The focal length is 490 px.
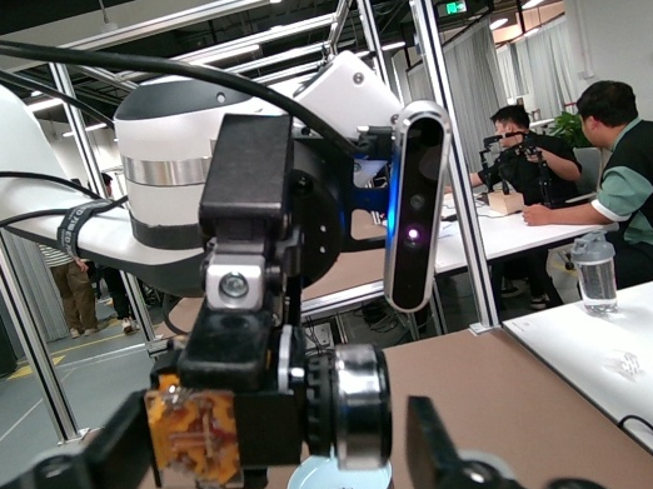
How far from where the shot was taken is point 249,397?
143mm

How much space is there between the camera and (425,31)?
1140 millimetres

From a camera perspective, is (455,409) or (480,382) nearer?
(455,409)

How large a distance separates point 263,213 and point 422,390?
1004 mm

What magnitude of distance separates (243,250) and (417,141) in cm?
9.7

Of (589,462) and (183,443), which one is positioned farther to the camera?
(589,462)

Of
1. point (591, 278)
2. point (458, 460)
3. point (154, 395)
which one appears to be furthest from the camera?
point (591, 278)

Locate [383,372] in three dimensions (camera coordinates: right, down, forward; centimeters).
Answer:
(1.9, 4.2, 16.2)

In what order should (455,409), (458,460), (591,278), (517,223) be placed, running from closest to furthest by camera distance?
(458,460)
(455,409)
(591,278)
(517,223)

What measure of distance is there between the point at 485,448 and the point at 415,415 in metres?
0.815

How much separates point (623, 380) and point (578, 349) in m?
0.152

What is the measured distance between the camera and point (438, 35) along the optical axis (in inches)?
44.75

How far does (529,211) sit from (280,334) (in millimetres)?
2419

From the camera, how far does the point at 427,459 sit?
12.2cm

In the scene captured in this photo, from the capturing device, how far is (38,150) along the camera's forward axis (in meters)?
0.404

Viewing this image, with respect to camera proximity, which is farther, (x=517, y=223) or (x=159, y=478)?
(x=517, y=223)

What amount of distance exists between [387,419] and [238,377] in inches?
1.97

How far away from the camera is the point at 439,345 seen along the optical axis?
127.6 centimetres

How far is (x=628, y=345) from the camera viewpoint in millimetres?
1049

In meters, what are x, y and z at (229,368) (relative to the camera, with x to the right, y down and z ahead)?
(-0.028, 0.036, 0.141)

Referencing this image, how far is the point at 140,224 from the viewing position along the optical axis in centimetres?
29.5

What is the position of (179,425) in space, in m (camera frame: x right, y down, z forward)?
(-0.044, 0.054, 0.144)

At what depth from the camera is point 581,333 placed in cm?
115.3
